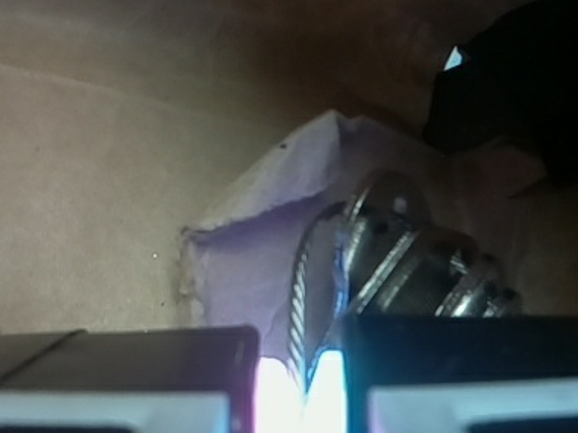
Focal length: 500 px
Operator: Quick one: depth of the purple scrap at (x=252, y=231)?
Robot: 7.4 cm
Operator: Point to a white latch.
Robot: I can't answer that: there isn't a white latch in the photo.
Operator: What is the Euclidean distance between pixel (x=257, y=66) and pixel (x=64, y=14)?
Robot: 3.6 cm
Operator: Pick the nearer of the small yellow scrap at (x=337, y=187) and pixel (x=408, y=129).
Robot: There isn't a small yellow scrap in this view.
